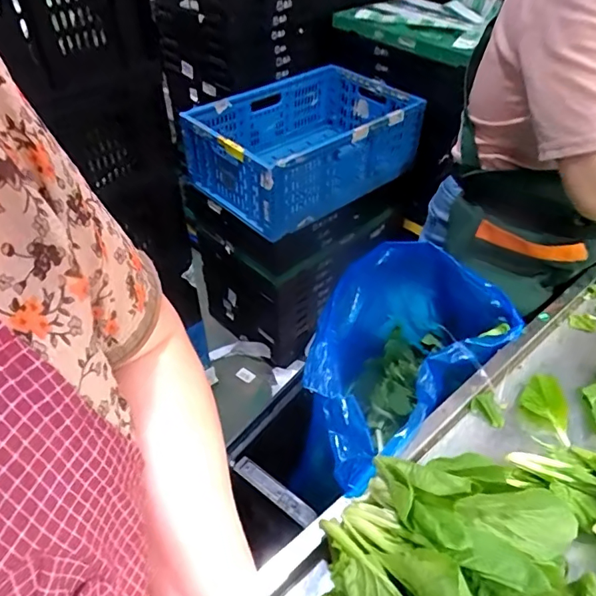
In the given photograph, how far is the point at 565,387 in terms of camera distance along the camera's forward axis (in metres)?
0.67

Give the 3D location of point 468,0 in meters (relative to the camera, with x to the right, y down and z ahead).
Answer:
(0.561, -0.977, 1.630)

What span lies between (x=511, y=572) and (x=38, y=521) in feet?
1.21

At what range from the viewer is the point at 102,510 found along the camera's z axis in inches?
9.46

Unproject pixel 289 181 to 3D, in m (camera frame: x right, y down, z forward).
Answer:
(-0.023, -0.306, 1.303)

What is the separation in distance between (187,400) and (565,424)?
50.4cm

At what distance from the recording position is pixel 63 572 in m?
0.22

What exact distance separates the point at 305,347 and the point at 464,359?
104.3 centimetres

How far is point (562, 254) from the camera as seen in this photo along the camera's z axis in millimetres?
758

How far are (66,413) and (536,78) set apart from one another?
0.60 meters

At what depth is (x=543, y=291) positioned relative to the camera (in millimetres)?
789

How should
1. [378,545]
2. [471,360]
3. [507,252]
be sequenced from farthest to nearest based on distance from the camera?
[507,252] > [471,360] > [378,545]

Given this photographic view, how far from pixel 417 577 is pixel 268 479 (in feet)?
1.35

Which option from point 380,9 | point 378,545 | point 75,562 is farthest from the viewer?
point 380,9

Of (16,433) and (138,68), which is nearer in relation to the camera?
(16,433)

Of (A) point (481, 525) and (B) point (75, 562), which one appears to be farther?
(A) point (481, 525)

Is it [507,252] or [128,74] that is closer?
[507,252]

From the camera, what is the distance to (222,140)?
1.27 m

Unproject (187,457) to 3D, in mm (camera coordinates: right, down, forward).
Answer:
(-74, 107, 333)

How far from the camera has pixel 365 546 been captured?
1.483 ft

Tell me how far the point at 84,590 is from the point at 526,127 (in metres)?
0.67

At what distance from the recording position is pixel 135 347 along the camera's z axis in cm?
33.6

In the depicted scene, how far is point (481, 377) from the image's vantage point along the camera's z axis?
0.65m
